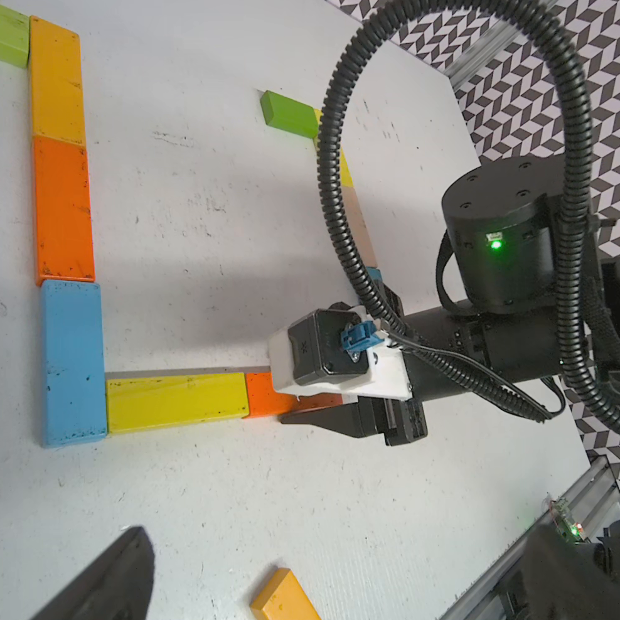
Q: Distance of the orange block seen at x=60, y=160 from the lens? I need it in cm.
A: about 26.5 cm
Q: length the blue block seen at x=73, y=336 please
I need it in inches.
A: about 3.3 in
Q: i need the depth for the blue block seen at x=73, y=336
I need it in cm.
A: about 23.8 cm
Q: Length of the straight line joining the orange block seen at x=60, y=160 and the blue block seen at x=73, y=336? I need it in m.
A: about 0.107 m
